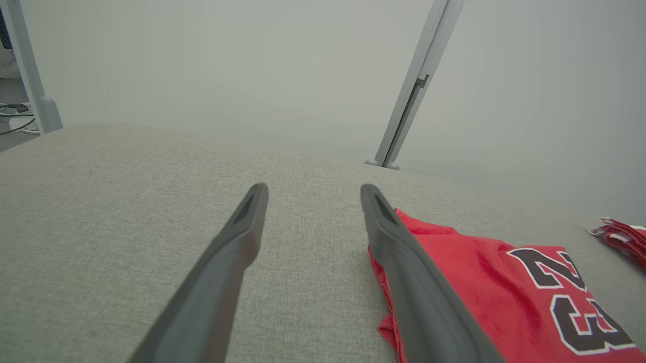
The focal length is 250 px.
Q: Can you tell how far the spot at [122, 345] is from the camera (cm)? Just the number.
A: 14.7
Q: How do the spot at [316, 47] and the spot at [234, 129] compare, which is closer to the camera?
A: spot at [316, 47]
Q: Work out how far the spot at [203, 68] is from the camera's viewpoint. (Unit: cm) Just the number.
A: 63.0
